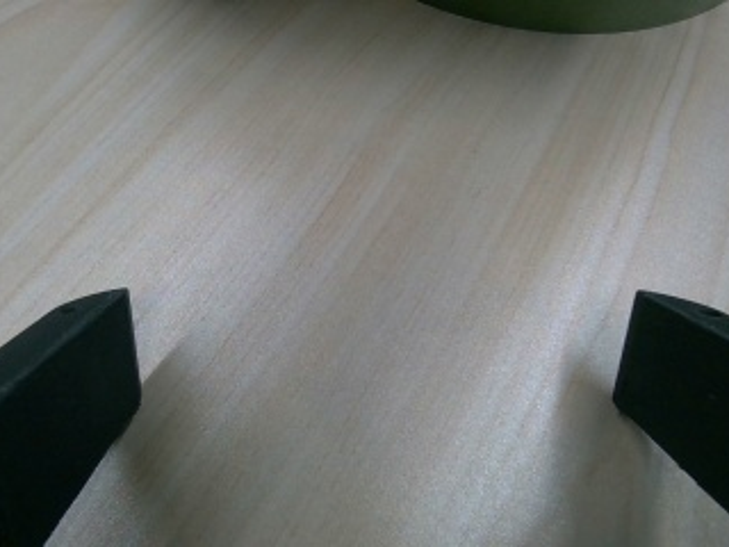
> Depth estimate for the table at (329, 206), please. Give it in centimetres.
That's 11.8 centimetres.
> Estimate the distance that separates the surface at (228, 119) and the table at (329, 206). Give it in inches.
Straight line: 1.5 inches.
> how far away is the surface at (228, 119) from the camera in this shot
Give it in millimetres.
That's 129 millimetres.
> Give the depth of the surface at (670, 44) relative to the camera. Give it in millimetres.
It's roughly 151 millimetres from the lens.
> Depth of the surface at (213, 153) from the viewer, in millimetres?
The camera is 123 millimetres from the surface at (213, 153).
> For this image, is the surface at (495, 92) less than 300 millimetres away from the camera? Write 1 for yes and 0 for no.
1
